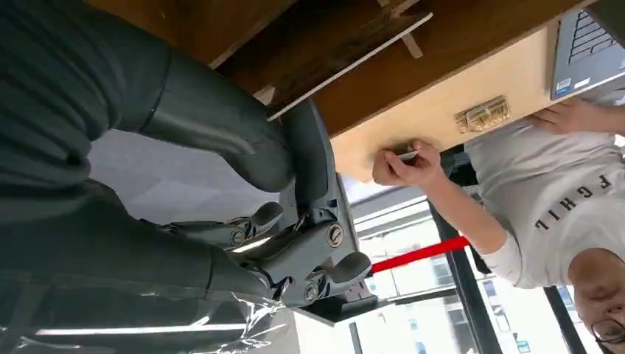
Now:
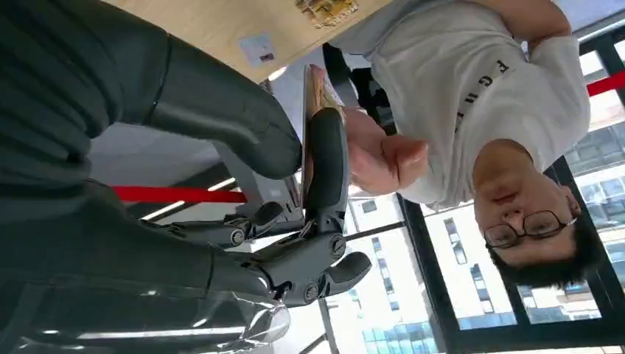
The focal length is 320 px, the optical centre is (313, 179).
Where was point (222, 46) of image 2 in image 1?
[368, 151]
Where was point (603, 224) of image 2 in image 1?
out of view
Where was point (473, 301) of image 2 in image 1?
out of view
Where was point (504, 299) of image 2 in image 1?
out of view
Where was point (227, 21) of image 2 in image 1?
[386, 132]
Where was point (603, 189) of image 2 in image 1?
out of view
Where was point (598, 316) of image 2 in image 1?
out of view
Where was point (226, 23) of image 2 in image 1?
[384, 134]
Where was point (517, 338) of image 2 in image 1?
out of view
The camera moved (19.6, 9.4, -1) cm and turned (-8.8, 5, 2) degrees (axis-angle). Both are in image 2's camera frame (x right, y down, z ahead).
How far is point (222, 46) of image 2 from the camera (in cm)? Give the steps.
Match in image 1: (368, 151)
Lens distortion: small
Corrected for the turn = (368, 151) rotated by (8.8, -5, -2) degrees = (339, 100)
Shift in x = 339 - 222 = 117 px
Pixels from centre = 339 - 313 = 26 px
Depth = (focal length × move right - pixels from centre × move ahead) / shift = (320 × 19.6 - 26 × (-1)) / 117 = (6272 - (-26)) / 117 = 6298 / 117 = 53.8 cm
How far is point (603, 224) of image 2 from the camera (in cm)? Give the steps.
Match in image 1: out of view, so can't triangulate
Depth ≈ 248.7 cm
